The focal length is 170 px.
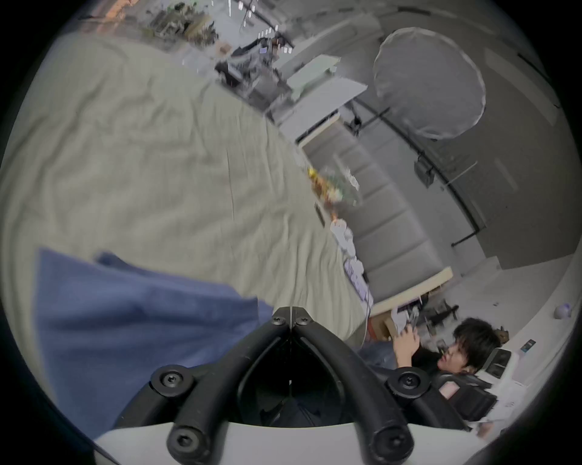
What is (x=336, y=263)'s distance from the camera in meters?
0.629

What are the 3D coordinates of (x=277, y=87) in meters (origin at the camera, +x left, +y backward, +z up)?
(0.287, -2.790, 3.087)

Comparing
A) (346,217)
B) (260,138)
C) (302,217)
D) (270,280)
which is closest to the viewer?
(270,280)

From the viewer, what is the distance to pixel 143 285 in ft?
0.437

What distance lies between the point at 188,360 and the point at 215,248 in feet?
0.533

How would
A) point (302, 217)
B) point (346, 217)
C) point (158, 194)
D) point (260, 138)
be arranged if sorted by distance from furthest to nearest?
point (346, 217)
point (260, 138)
point (302, 217)
point (158, 194)

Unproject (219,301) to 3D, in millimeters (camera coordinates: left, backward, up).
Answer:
(92, -197, -87)

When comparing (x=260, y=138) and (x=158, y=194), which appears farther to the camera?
(x=260, y=138)

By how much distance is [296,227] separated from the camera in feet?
1.704

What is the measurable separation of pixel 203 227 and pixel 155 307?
0.143m

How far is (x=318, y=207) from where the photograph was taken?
78.9 cm

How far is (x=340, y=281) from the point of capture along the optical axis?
0.565 metres

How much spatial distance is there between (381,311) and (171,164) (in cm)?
91.1

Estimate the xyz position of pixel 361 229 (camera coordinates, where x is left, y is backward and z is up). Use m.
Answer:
(-0.341, -0.797, 0.019)

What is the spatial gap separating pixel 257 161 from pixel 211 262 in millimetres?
429

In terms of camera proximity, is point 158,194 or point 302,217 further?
point 302,217

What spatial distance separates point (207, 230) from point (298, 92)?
408.1 centimetres

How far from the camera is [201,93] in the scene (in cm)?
47.5

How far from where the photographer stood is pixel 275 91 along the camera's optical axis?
288.0 cm

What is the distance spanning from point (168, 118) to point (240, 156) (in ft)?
0.782

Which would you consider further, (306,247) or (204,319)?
(306,247)

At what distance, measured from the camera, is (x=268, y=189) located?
0.504 metres

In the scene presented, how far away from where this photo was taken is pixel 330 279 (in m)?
0.518
